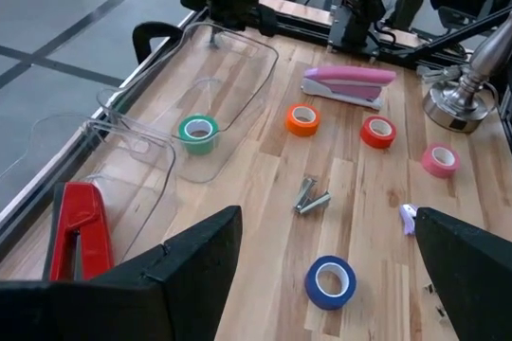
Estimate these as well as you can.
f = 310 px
1. In gripper terms, how much left/right and up/down until the tool tip points at the red stapler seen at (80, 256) (inches)? Round it. Count right and up as positive.
[-10, -6]
2. What advance is still needed to bring the fingertips level with the red stapler (inches)? Round it.
7
3. The green tape roll — how far ahead of the fingertips along the approach axis (inches)? Round it.
15
4. Based on this wrist cam shot, is the green tape roll left of where the TCP is now? Yes or no?
Yes.
